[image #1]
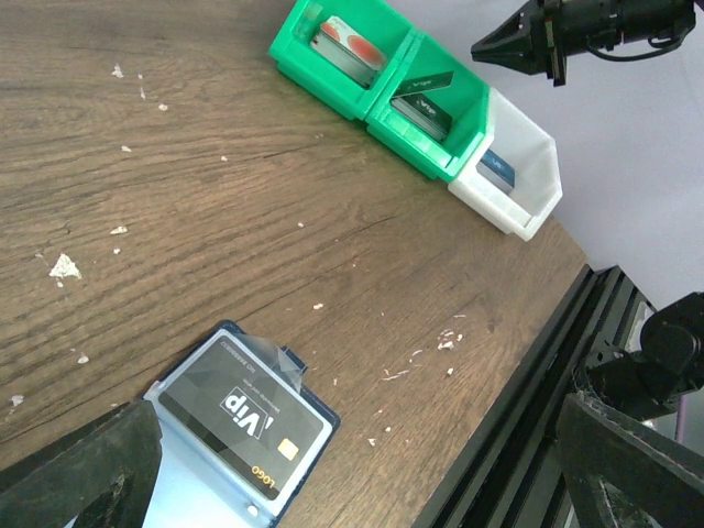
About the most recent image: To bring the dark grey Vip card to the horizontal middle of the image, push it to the right.
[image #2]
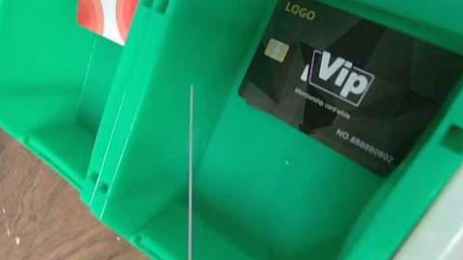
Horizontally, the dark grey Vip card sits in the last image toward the right.
